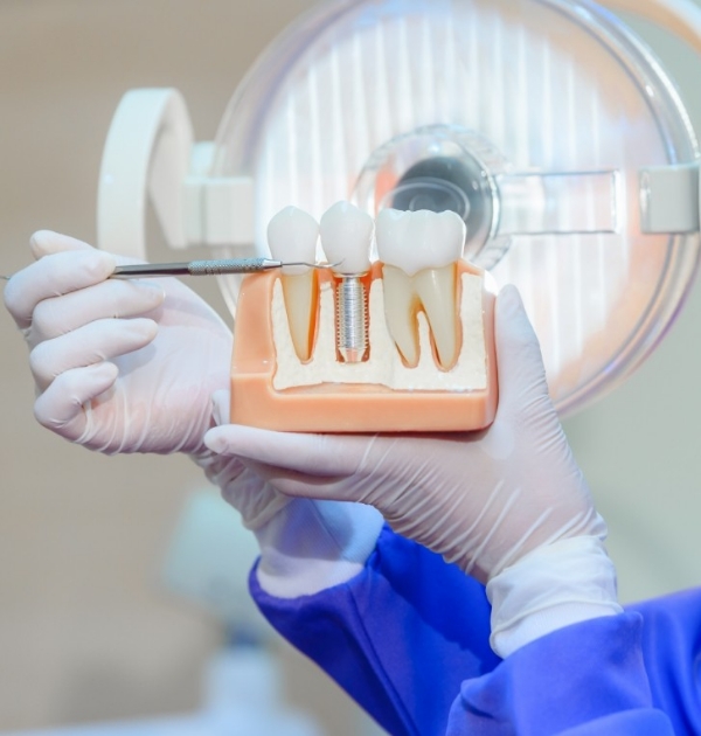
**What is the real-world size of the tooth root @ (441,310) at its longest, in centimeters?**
3.6 cm.

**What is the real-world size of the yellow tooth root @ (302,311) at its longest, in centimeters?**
3.2 cm.

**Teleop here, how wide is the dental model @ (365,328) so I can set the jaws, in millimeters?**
93 mm.

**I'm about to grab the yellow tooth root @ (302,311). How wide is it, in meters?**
0.011 m.

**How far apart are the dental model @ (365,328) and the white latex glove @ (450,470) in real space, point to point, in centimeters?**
6.6 cm.

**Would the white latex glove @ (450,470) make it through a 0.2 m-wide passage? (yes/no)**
Yes.

